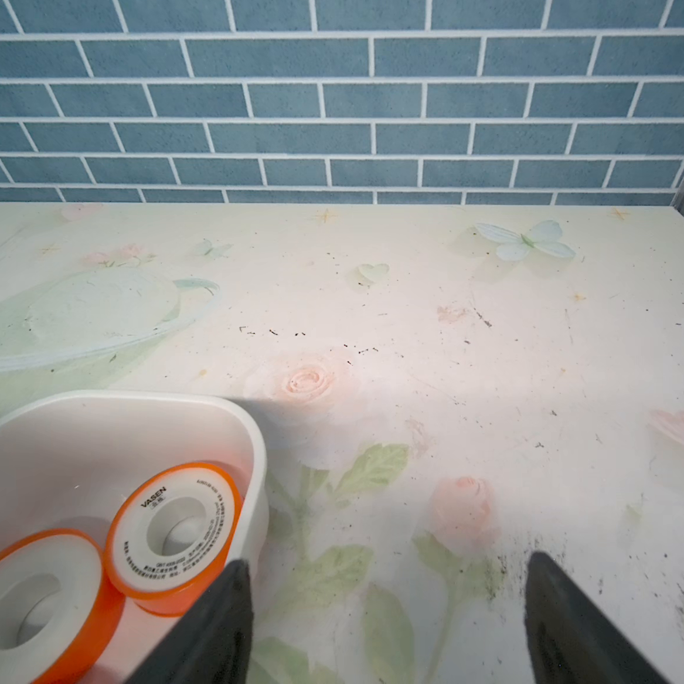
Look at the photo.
Would you need to slide right to line up with the white-faced orange spool at column 174, row 521? -> No.
what is distance of the white-faced orange spool at column 174, row 521 to the camera
In mm, please. -> 231 mm.
Is 600 mm more than the distance from the fingertips to the white storage box at column 50, row 470? -> Yes.
